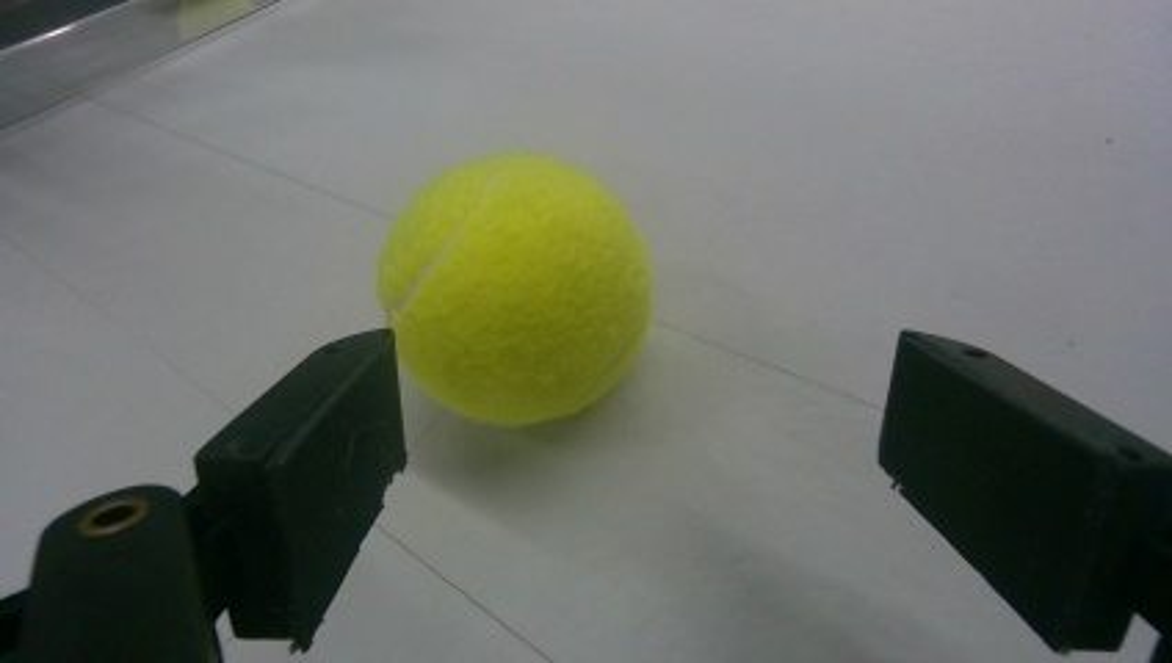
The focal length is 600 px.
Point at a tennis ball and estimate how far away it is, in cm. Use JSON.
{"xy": [515, 269], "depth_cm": 12.4}
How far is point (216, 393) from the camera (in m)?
0.188
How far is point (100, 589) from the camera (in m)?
0.051
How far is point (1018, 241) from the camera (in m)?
0.188
